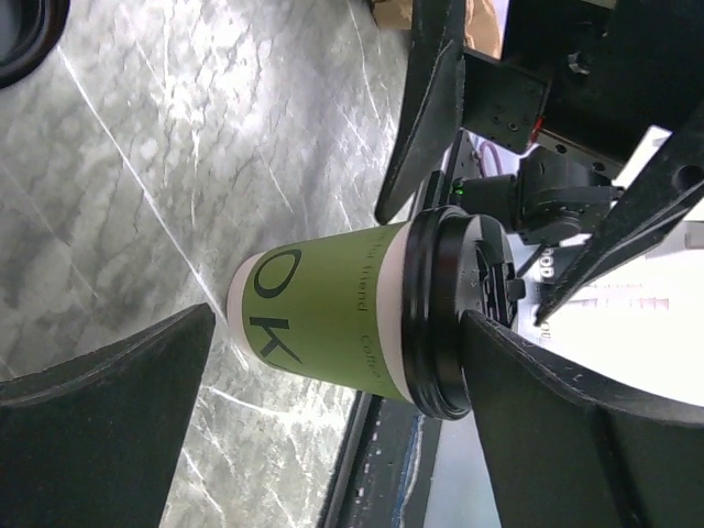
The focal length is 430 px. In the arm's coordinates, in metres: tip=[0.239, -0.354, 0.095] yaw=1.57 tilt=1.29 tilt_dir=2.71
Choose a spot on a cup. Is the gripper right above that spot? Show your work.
Cup: at (358, 310)
Spot straight below the gripper: (189, 322)
Gap right in the picture ~ 0.013 m
Gap up in the picture ~ 0.003 m
Picture right, in the arm's axes = (cos(yaw), sin(yaw)) = (cos(1.57), sin(1.57)) = (0.001, 1.000)
Picture up, in the arm's axes = (-sin(yaw), cos(yaw)) = (-1.000, 0.001)
Move = gap right * picture right + gap up * picture up = 0.013 * (0.001, 1.000) + 0.003 * (-1.000, 0.001) = (-0.003, 0.013) m
New position = tip + move = (0.239, -0.354) + (-0.003, 0.013) = (0.236, -0.341) m
Length of the move = sqrt((-0.003)**2 + 0.013**2) = 0.013 m
Lined up (within 0.02 m)? 0.013 < 0.02, so yes
